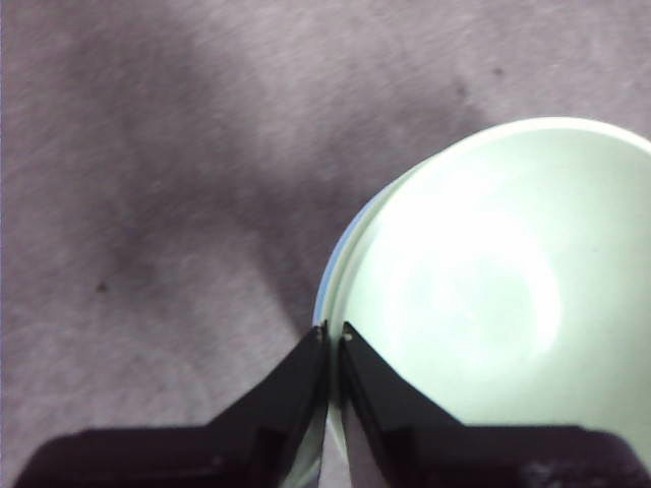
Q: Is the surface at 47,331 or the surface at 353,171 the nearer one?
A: The surface at 47,331
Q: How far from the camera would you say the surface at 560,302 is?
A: 175 millimeters
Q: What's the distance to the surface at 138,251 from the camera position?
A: 200 millimeters
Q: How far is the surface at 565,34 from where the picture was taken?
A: 264 millimeters
